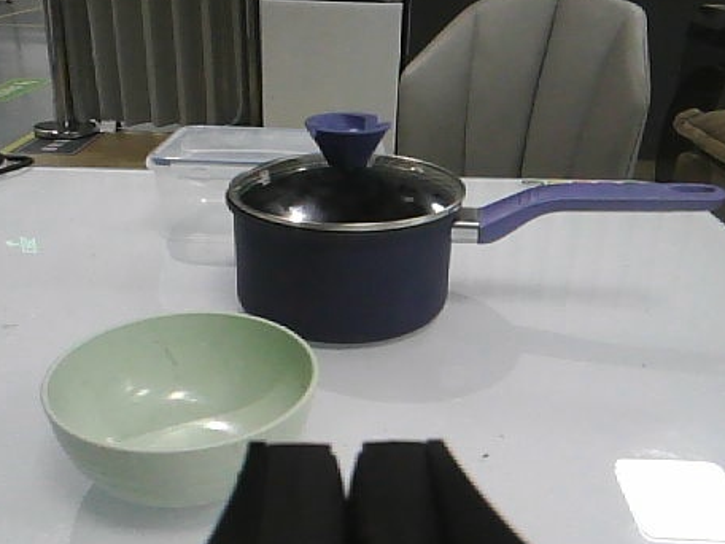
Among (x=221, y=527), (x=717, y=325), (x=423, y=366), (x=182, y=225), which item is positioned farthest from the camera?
(x=182, y=225)

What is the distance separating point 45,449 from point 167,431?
6.6 cm

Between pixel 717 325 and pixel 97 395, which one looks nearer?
pixel 97 395

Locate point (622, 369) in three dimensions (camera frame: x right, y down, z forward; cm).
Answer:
(17.3, 6.5, 53.0)

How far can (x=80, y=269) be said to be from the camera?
64.5 centimetres

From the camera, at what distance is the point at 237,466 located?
0.353m

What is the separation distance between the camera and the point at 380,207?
545 mm

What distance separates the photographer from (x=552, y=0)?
1543 mm

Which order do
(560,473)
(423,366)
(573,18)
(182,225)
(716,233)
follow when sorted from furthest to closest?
(573,18) > (716,233) > (182,225) > (423,366) > (560,473)

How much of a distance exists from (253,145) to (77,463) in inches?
16.62

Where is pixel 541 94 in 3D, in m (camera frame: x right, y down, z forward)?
(0.349, -0.347, 1.563)

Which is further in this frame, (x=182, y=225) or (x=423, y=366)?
(x=182, y=225)

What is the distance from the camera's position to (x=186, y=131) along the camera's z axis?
0.766 meters

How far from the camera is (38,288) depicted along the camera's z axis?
60.7cm

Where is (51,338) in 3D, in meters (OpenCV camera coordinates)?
(-0.216, 0.046, 0.536)

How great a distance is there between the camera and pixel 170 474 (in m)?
0.341

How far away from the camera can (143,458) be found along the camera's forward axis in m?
0.336

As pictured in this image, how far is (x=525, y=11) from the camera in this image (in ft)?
5.085

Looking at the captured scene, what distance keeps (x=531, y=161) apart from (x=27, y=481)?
1332 millimetres

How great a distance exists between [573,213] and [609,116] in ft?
2.335

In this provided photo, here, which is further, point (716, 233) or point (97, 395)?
point (716, 233)

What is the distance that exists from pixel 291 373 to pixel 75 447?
0.126 metres

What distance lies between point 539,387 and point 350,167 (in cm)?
20.2
